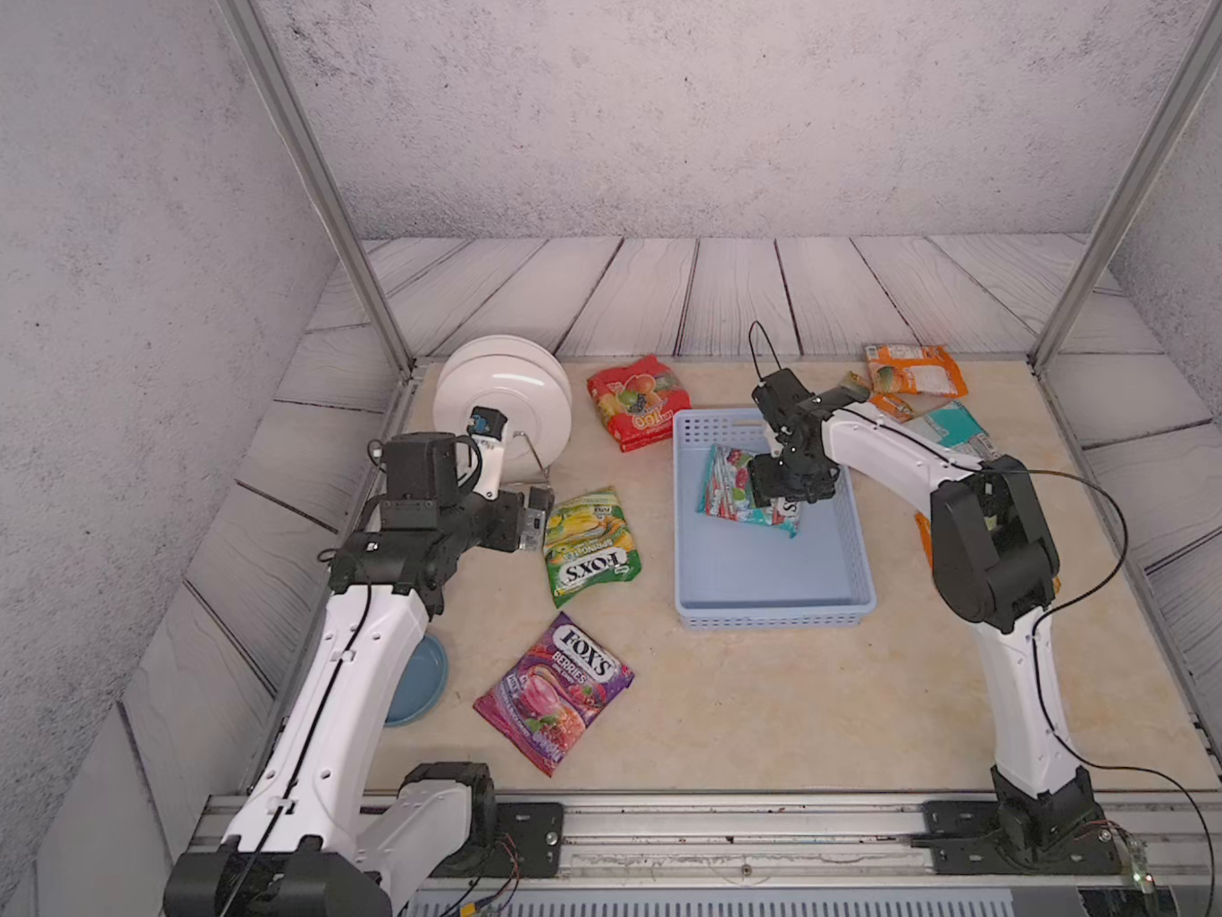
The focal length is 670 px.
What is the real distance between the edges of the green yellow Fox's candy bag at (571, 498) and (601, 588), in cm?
14.5
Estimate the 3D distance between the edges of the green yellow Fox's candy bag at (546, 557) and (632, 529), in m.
0.129
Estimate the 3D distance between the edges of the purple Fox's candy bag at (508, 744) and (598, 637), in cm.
16.0
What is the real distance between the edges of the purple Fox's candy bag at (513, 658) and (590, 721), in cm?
12.6
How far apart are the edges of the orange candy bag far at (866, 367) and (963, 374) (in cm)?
17.0
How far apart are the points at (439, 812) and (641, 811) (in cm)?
26.8
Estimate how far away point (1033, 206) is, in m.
1.034
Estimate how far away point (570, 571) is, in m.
0.943
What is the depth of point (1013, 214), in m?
1.047
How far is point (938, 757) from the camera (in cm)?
80.7
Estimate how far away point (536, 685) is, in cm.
83.5
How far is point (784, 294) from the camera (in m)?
1.160
